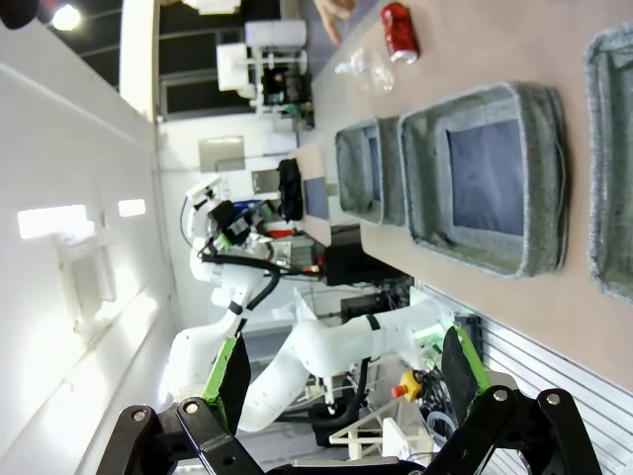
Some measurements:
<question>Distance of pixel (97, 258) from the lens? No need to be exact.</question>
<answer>Roughly 2.9 meters from the viewpoint.</answer>
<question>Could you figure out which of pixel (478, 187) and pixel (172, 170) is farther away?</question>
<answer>Pixel (172, 170), it's more distant.</answer>
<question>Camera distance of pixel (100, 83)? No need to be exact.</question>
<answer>3.2 meters from the camera.</answer>
